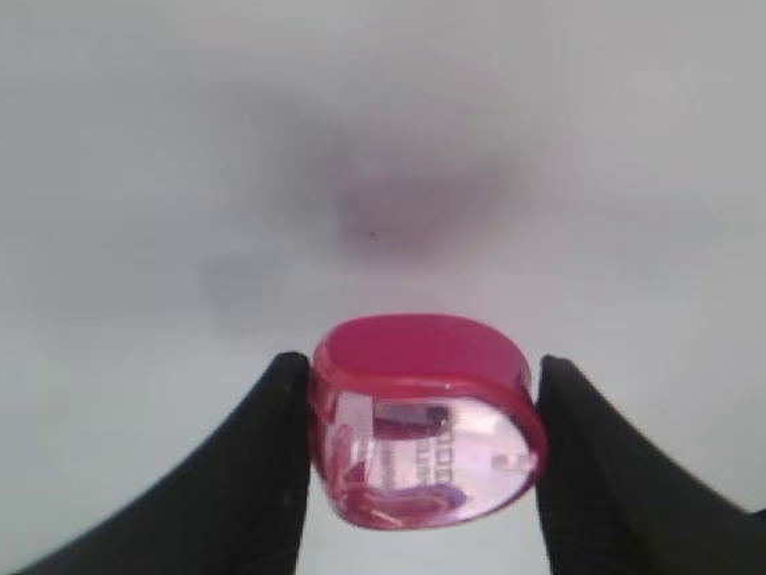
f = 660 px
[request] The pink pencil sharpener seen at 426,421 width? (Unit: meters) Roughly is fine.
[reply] 0.04 m
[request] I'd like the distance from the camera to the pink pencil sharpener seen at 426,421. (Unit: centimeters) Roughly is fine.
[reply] 10 cm
